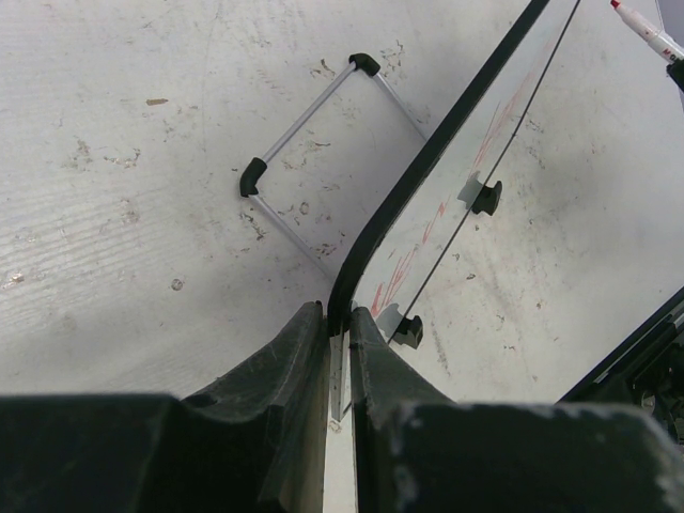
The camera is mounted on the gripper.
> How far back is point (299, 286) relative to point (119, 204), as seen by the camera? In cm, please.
5.3 centimeters.
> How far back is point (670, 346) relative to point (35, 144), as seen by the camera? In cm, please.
30.4 centimeters.
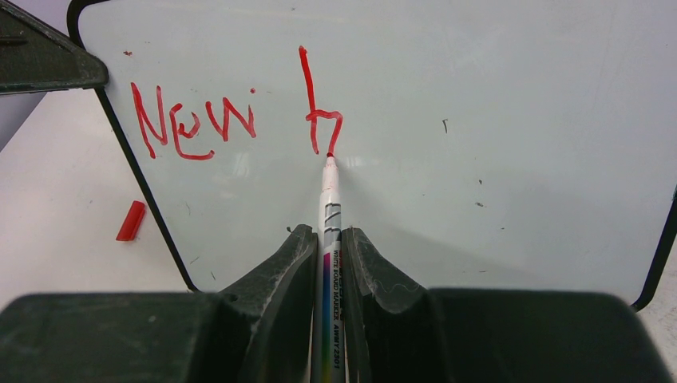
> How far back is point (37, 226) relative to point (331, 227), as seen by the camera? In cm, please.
24.2 centimeters.
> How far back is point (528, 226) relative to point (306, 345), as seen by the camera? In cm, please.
9.4 centimeters.
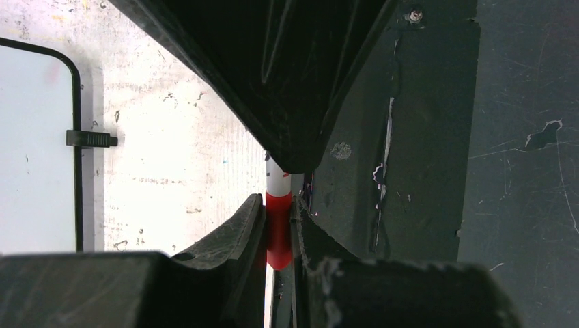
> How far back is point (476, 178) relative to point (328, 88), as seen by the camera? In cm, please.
17.3 centimeters.
